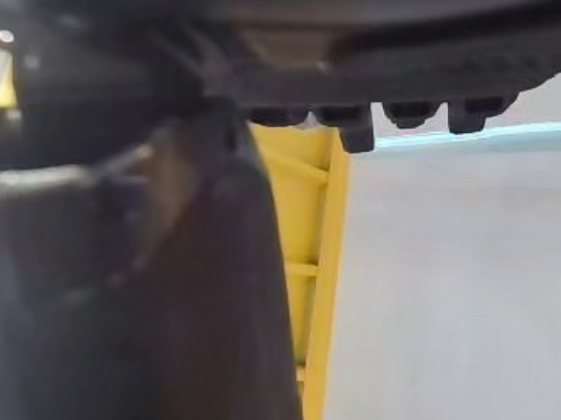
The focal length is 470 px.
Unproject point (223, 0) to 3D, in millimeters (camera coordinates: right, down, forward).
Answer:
(-5, -20, 46)

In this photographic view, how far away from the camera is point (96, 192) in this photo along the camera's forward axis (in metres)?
0.043

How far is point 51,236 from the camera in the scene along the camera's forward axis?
0.042 m

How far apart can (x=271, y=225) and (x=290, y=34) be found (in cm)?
2.6

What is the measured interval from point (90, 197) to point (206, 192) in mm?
13

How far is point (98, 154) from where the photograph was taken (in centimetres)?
4.4

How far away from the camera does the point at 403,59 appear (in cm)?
5.2

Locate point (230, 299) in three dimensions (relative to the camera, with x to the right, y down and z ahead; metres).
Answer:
(-0.006, 0.011, 0.055)

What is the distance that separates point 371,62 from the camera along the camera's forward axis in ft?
0.172

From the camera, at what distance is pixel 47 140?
4.6cm

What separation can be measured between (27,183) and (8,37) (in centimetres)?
1.7

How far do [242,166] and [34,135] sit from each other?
0.022 m

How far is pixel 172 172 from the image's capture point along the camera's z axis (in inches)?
1.90

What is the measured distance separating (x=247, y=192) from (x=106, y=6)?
0.024 meters

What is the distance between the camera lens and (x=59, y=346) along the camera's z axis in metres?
0.044

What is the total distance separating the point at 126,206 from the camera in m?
0.045

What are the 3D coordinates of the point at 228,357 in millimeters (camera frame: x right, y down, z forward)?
(-6, 17, 55)
